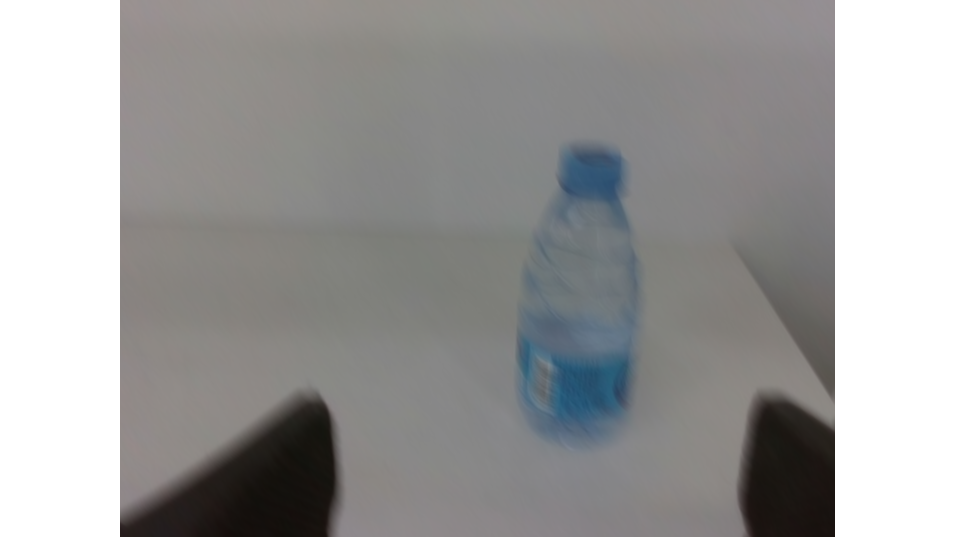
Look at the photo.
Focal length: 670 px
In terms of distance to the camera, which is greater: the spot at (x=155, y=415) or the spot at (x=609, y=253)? The spot at (x=155, y=415)
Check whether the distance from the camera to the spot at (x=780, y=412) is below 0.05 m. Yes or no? No
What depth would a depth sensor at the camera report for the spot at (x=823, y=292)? 0.651 m
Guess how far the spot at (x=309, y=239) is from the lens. 0.629 m
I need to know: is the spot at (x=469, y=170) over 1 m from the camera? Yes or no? No
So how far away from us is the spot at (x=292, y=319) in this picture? 0.501 m
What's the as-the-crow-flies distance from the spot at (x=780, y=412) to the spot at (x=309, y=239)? 0.564 m
